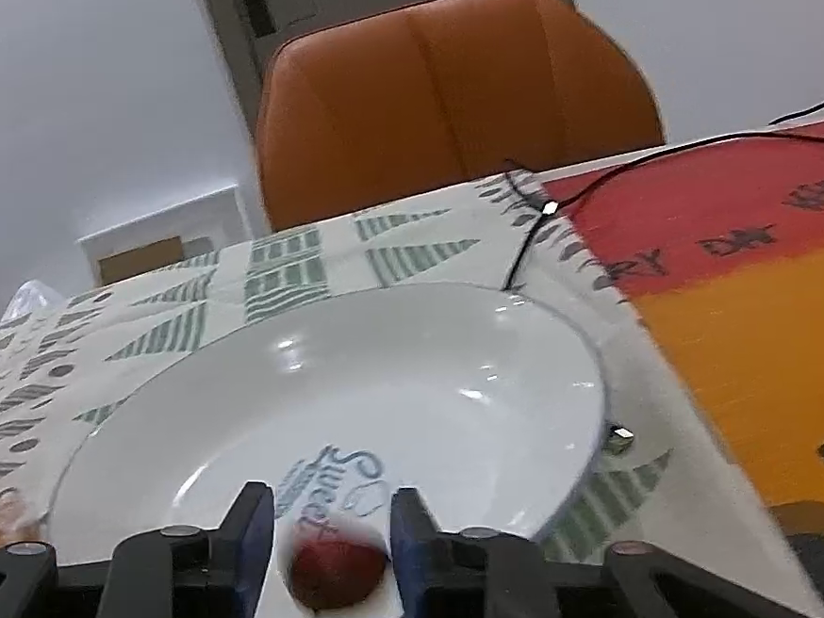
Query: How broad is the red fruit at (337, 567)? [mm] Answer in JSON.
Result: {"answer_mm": 17}
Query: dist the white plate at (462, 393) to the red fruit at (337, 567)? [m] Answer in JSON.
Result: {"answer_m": 0.170}
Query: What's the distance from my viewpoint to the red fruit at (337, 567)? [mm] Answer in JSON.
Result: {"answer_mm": 121}
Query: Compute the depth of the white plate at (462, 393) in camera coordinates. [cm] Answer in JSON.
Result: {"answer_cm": 28.2}
